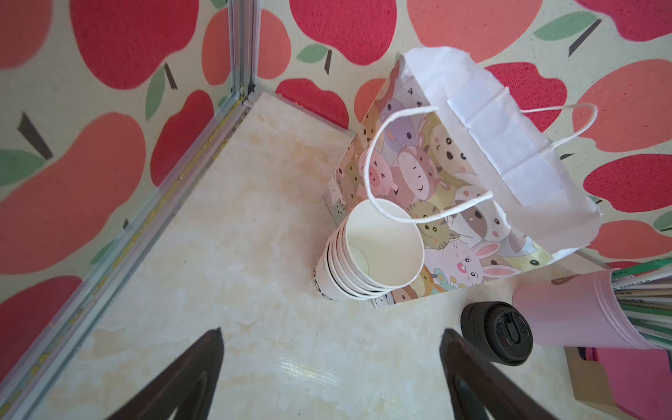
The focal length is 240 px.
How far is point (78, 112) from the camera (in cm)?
24.0
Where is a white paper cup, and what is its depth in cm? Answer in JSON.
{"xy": [372, 289], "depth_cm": 23.6}
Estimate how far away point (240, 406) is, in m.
0.281
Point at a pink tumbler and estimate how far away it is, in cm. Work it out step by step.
Location: (572, 312)
Opposite edges: (584, 346), (586, 274)
Apparent span = sqrt((586 - 584)^2 + (346 - 274)^2) = 72 px
True span ≈ 11.4 cm
Distance from the camera = focal length * true span / apparent span = 240 * 11.4 / 72 = 38.0 cm
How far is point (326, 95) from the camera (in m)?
0.513
